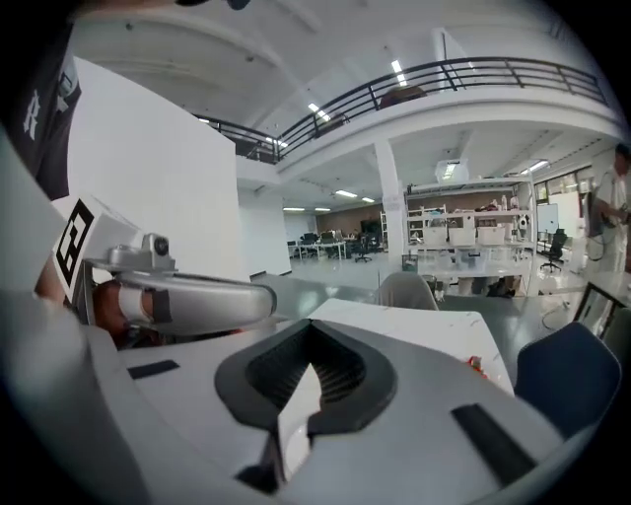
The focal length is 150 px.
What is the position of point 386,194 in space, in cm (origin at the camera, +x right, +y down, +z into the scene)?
(107.4, -80.7, 197.8)

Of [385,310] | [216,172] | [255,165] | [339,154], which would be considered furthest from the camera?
[255,165]

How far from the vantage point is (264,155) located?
3455mm

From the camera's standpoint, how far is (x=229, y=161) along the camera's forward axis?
3.790 ft

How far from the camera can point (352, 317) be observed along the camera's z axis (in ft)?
1.928

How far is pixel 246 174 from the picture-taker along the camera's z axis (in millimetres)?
2766

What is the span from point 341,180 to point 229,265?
4163mm

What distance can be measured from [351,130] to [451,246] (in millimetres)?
2270

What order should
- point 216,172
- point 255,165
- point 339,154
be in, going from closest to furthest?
point 216,172, point 339,154, point 255,165

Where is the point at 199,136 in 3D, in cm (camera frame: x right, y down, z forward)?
(-98.8, -98.1, 90.5)

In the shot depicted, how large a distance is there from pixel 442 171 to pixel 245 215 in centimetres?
475.7

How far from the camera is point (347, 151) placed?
86.66 inches

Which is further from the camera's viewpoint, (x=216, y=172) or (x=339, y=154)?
(x=339, y=154)

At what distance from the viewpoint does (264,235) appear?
4753 mm

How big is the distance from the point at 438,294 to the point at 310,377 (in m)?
2.136

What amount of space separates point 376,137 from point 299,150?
1.549 m

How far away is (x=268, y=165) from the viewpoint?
3.152 metres

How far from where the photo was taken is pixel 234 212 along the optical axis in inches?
47.69

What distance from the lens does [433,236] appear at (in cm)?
173.7

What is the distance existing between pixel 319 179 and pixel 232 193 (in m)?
3.374

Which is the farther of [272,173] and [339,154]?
[272,173]

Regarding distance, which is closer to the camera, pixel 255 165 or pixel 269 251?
pixel 255 165

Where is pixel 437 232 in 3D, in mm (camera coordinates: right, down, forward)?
(1695, -240, 1688)
